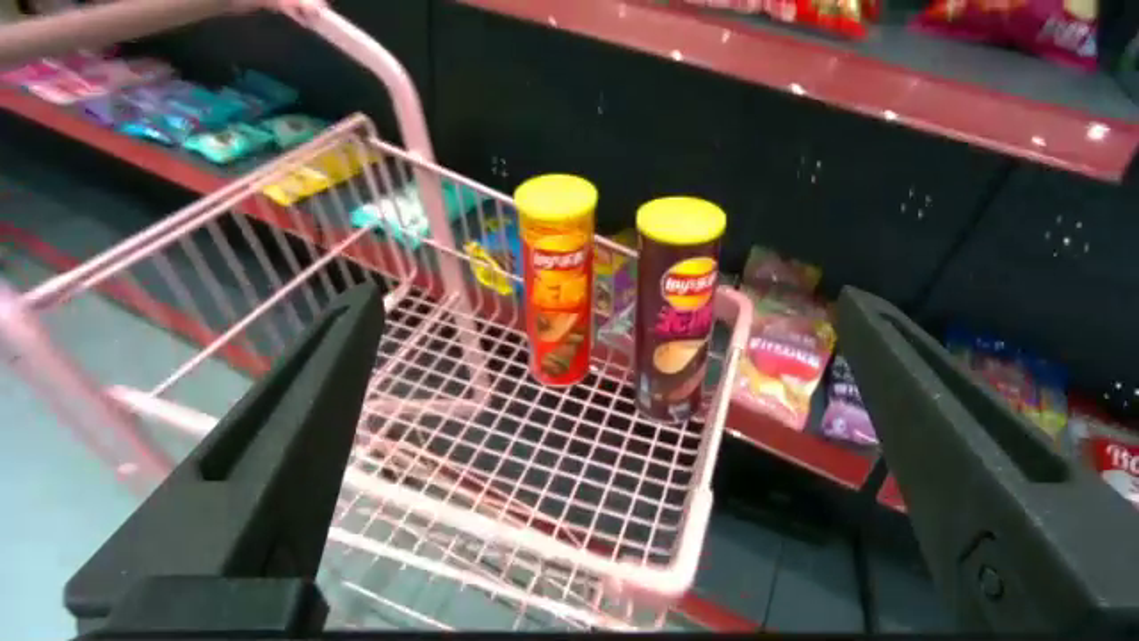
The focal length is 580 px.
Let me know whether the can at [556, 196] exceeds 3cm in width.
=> yes
